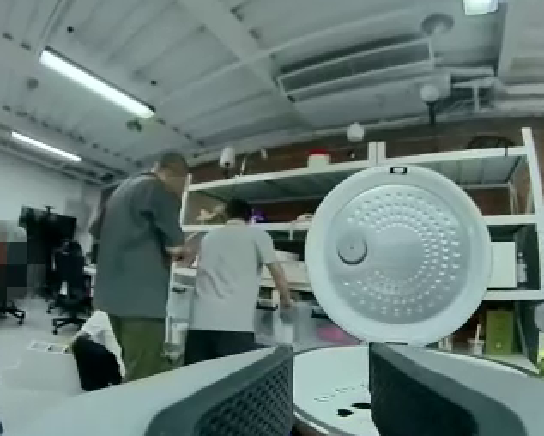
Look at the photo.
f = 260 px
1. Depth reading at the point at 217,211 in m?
2.56 m
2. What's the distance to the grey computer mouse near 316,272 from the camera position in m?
not in the image
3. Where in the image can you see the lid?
395,256
